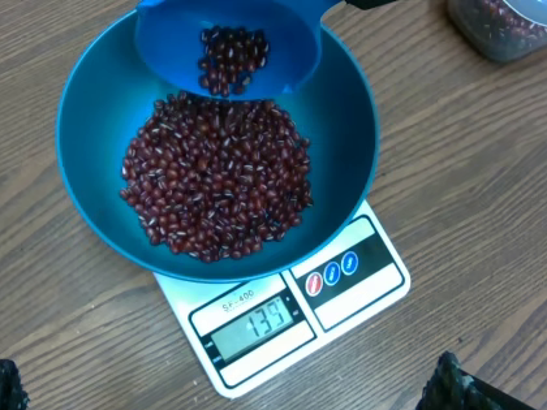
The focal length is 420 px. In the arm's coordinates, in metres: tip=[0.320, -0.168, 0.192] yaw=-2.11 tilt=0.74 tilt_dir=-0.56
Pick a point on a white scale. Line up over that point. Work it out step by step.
White scale: pixel (257, 323)
Going straight down, the gripper lands at: (219, 367)
Error right in the picture ≈ 0.024 m
Error up in the picture ≈ 0.027 m
Picture right, in the arm's axes = (cos(yaw), sin(yaw)) = (cos(-2.11), sin(-2.11)) = (-0.513, -0.858)
Picture up, in the arm's axes = (-sin(yaw), cos(yaw)) = (0.858, -0.513)
Move = error right · picture right + error up · picture up = 0.024 · (-0.513, -0.858) + 0.027 · (0.858, -0.513) = (0.011, -0.034) m
Goal = tip + move = (0.320, -0.168) + (0.011, -0.034) = (0.331, -0.202) m
Length of the move = √(0.011² + (-0.034)²) = 0.036 m
Lined up before the move (within 0.02 m)? 0.036 ≥ 0.02, so no
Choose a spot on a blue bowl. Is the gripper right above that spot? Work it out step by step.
Blue bowl: pixel (115, 89)
Going straight down, the gripper lands at: (219, 367)
Error right in the picture ≈ -0.067 m
Error up in the picture ≈ 0.161 m
Picture right, in the arm's axes = (cos(yaw), sin(yaw)) = (cos(-2.11), sin(-2.11)) = (-0.513, -0.858)
Picture up, in the arm's axes = (-sin(yaw), cos(yaw)) = (0.858, -0.513)
Move = error right · picture right + error up · picture up = -0.067 · (-0.513, -0.858) + 0.161 · (0.858, -0.513) = (0.173, -0.025) m
Goal = tip + move = (0.320, -0.168) + (0.173, -0.025) = (0.493, -0.193) m
Length of the move = √(0.173² + (-0.025)²) = 0.175 m
Lined up (within 0.02 m)? 0.175 ≥ 0.02, so no
